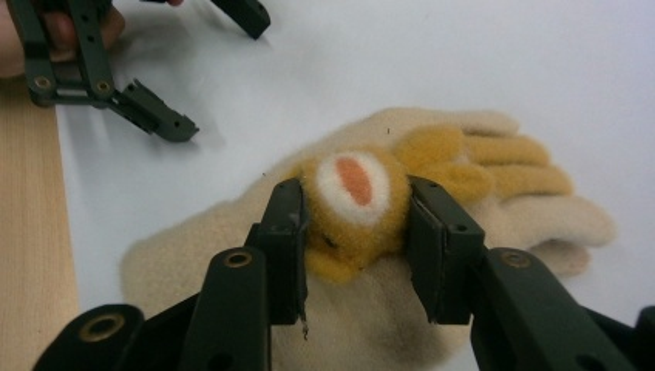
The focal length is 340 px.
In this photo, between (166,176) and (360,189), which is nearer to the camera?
(360,189)

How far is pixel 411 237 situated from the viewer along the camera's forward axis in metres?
0.10

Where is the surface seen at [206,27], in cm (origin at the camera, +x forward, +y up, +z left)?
(24.7, 11.7, 8.9)

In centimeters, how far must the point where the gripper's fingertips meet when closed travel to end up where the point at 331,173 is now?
1.3

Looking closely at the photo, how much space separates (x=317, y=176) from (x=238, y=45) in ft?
0.56

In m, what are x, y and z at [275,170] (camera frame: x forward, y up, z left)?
(0.181, 0.008, 0.027)

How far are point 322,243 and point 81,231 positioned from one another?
14.8cm

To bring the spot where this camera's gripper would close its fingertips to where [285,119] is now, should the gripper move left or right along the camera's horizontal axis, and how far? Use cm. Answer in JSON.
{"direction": "left", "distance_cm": 3.4}

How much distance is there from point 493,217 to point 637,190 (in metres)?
0.10

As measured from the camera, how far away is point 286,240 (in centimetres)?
7.7

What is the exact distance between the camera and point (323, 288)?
11.4 centimetres

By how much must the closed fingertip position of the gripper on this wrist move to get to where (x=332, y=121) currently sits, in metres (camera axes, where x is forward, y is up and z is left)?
(0.090, 0.045, 0.005)

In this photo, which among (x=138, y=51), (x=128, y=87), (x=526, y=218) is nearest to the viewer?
(x=526, y=218)

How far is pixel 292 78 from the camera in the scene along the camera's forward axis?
22.0 cm

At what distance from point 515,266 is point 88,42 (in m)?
0.20

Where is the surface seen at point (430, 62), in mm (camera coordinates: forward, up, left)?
(219, 80, -67)

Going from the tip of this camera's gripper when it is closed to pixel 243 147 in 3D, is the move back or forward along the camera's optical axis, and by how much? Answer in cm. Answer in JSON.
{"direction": "forward", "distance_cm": 8.4}

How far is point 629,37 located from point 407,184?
226mm

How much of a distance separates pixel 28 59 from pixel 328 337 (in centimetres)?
17.5

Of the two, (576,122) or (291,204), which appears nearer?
(291,204)

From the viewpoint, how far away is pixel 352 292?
0.11 meters

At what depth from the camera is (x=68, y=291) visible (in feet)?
0.59

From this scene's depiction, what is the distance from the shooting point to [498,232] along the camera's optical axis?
0.12 meters

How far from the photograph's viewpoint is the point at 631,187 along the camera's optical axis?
0.555 feet

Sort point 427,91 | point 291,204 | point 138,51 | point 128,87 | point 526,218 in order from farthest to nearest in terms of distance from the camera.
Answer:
1. point 138,51
2. point 427,91
3. point 128,87
4. point 526,218
5. point 291,204

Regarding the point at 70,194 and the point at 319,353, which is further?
the point at 70,194

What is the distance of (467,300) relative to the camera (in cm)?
7.8
